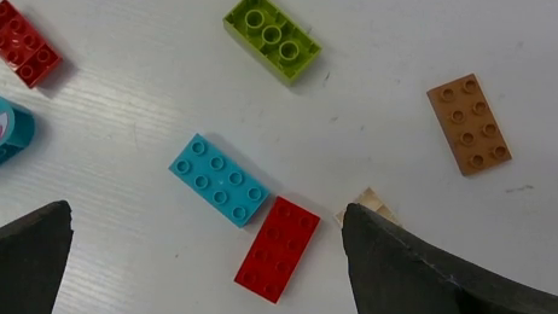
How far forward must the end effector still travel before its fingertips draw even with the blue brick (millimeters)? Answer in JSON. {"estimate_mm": 108}
